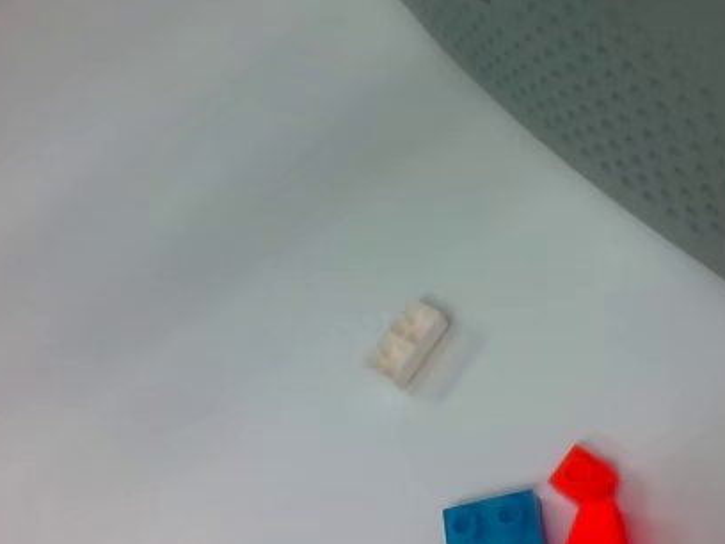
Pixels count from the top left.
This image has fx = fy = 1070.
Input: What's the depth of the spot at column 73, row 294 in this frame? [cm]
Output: I'd estimate 49.6 cm.
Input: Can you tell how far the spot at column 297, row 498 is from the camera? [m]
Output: It's about 0.392 m away.
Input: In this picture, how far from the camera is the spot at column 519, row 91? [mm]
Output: That's 394 mm.
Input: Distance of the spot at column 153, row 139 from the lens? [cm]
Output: It's roughly 52.9 cm from the lens.
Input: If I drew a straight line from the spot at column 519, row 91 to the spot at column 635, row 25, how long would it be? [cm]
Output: I'd say 12.8 cm.
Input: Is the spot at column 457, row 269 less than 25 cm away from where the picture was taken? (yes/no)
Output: no
